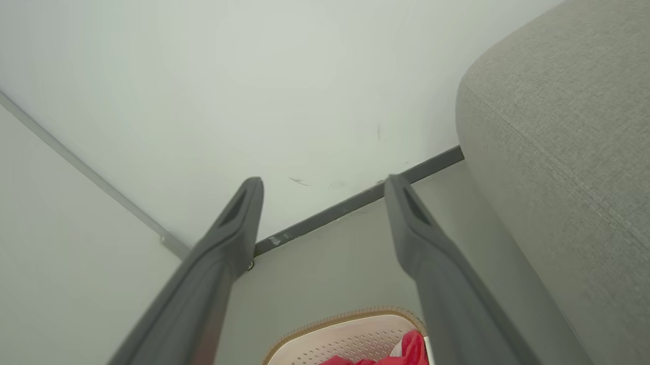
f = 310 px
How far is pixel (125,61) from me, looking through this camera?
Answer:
691 mm
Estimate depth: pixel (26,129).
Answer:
755 mm
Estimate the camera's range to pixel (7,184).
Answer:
666 mm
